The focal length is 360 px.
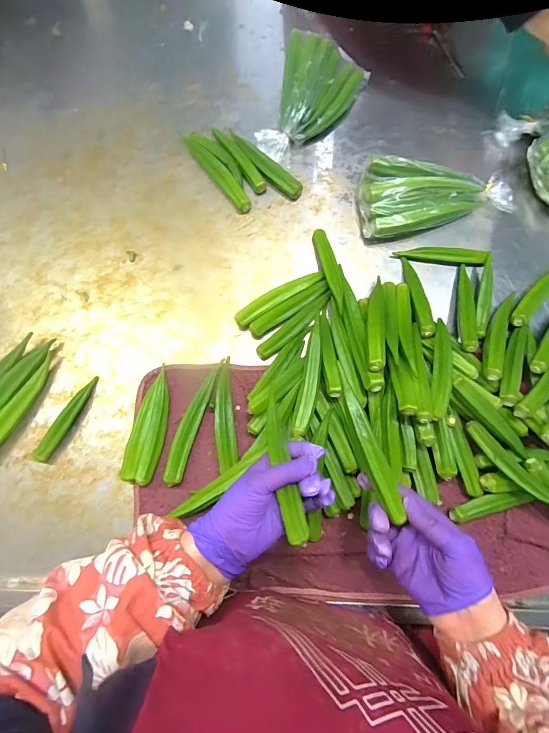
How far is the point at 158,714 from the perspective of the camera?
0.515ft

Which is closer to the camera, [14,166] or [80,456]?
[80,456]

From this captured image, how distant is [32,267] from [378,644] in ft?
1.996

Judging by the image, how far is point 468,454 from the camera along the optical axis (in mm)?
436

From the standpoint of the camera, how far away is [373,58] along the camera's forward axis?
70.4 cm

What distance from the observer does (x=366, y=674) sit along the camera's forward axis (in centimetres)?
22.2

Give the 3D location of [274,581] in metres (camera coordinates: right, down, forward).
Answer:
(0.000, 0.249, 0.413)

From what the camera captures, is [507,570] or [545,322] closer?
[507,570]

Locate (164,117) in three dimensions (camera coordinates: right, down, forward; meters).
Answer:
(-0.171, -0.387, 0.556)

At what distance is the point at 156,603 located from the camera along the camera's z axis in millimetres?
280

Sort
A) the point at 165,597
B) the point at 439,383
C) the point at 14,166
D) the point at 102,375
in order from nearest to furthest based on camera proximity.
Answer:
the point at 165,597
the point at 439,383
the point at 102,375
the point at 14,166

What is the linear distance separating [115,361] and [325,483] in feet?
1.067

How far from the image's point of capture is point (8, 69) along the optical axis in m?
0.583

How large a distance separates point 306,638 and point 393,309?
0.362 m

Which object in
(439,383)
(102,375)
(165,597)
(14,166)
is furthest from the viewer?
(14,166)

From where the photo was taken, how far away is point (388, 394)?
42.8cm

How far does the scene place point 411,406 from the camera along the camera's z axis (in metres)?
0.390

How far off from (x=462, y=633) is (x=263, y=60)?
0.795 m

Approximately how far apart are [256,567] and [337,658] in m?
0.204

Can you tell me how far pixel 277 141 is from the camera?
0.539 metres

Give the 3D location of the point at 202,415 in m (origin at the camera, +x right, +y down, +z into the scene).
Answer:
(-0.092, 0.062, 0.452)

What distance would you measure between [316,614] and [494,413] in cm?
30.2
